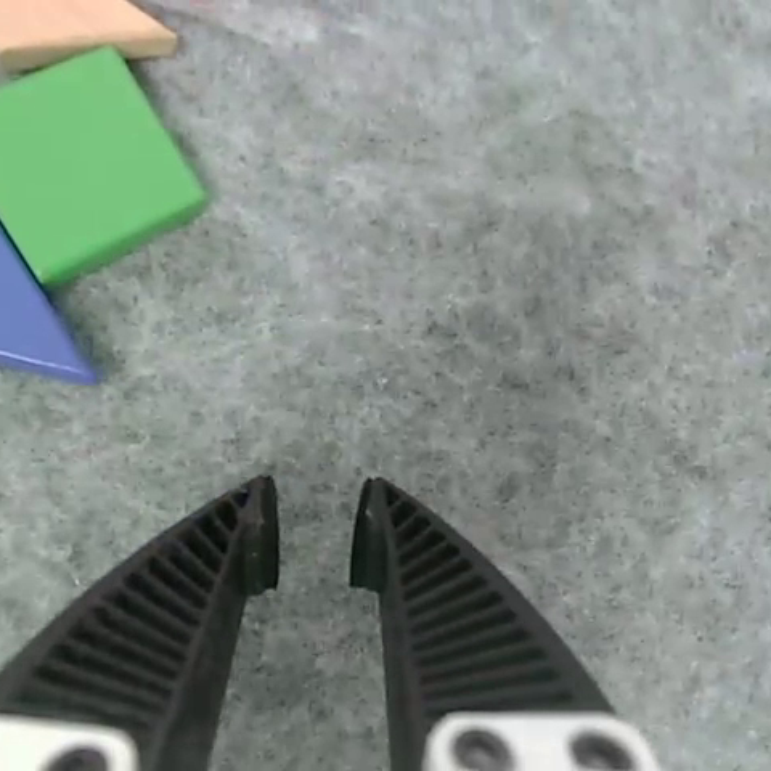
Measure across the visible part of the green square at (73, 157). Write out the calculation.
Physical size ≈ 3.8 cm
Opposite edges: (23, 77), (132, 249)
Apparent size = √((132 - 23)² + (249 - 77)²) = 204 px
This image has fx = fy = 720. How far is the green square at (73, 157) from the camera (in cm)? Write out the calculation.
Distance from the camera = focal length · physical size / apparent size = 720 · 3.8 / 204 = 13.4 cm
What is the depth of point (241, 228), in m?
0.15
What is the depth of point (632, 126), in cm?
17.5
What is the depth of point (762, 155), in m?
0.18
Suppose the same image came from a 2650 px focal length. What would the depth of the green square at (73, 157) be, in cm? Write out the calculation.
Distance from the camera = focal length · physical size / apparent size = 2650 · 3.8 / 204 = 49.4 cm
